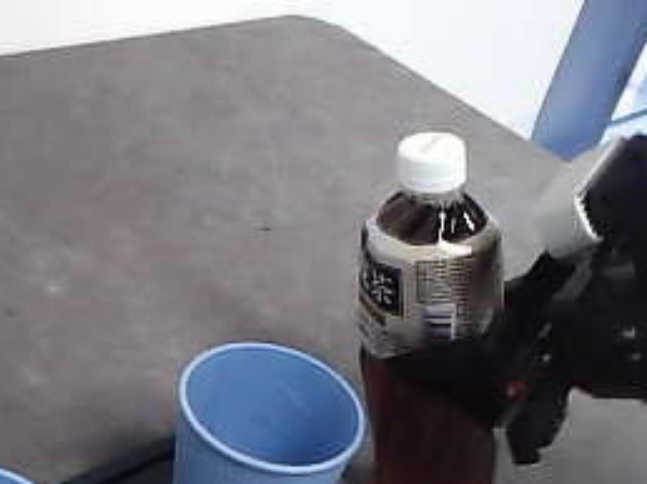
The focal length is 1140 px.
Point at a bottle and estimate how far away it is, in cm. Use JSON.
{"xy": [430, 247], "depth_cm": 51.0}
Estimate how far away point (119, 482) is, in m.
0.594
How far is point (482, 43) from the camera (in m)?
1.581
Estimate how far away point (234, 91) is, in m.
1.024
